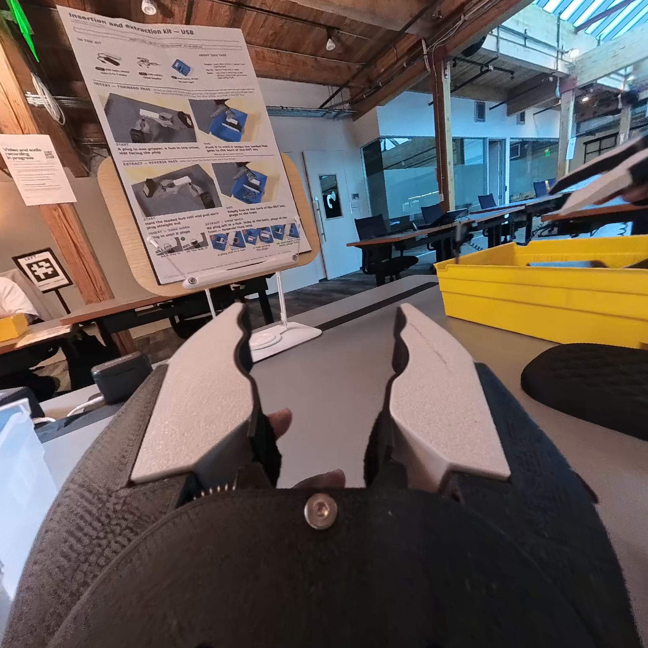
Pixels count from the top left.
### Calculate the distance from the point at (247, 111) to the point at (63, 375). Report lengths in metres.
Approximately 3.282 m.

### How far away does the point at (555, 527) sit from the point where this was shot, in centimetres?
Approximately 5.0 cm.

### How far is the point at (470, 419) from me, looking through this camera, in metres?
Approximately 0.070 m.

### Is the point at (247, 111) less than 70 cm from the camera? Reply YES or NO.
YES.

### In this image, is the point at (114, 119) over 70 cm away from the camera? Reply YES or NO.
NO.

